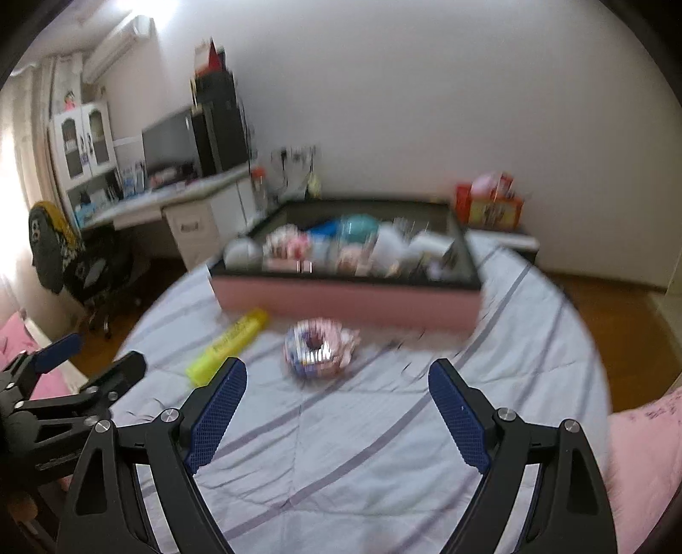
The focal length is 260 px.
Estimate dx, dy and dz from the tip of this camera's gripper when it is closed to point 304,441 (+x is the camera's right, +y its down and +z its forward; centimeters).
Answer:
(-2.2, 6.7, 3.2)

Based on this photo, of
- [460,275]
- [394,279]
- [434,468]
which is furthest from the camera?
[460,275]

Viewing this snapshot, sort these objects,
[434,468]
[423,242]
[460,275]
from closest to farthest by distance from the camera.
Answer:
[434,468], [460,275], [423,242]

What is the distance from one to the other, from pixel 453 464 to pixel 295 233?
27.2 centimetres

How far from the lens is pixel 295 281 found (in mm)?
241

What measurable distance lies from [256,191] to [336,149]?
487 mm

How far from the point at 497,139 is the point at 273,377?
147.9cm

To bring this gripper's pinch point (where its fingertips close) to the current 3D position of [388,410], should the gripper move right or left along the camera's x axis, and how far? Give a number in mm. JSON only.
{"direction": "right", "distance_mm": 38}

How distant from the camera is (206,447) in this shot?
0.068m

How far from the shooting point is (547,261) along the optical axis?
4.294 ft

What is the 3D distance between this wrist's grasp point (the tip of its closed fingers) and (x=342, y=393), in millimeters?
77

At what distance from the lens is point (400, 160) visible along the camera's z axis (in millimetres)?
1213

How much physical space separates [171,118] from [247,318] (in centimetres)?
161.3

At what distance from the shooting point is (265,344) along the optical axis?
24.2 centimetres

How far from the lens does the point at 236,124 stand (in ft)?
3.635

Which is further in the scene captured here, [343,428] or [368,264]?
[368,264]

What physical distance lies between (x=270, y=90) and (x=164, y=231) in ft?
4.831

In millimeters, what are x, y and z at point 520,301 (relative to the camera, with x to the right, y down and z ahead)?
(210, 11, 245)

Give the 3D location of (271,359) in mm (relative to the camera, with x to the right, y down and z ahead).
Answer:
(-57, 61, 226)

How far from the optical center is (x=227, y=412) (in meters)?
0.089

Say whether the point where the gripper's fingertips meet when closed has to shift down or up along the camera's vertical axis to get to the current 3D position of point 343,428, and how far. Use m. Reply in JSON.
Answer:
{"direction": "down", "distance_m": 0.060}

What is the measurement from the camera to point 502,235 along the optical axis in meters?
1.026

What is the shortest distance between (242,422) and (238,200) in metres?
1.244

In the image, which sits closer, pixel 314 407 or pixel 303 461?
pixel 303 461

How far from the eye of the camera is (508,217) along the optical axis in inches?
41.19

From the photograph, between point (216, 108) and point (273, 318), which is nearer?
point (273, 318)

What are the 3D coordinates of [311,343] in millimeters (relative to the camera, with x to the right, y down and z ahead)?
(-20, 43, 217)
